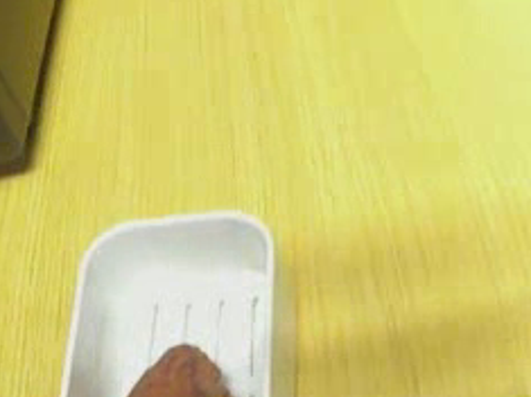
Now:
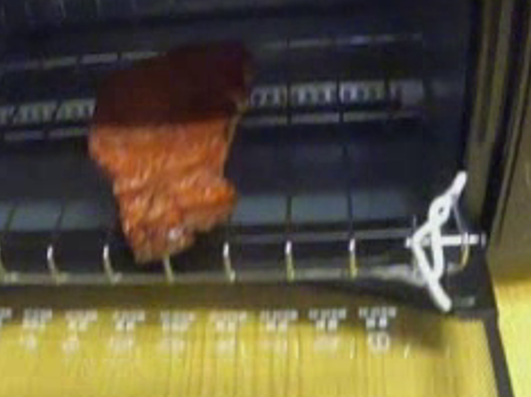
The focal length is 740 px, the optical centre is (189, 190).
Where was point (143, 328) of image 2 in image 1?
out of view
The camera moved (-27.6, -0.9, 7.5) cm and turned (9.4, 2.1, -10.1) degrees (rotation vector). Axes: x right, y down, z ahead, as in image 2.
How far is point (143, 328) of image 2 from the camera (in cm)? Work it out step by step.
In image 1: out of view, so can't triangulate
Depth: about 31.4 cm
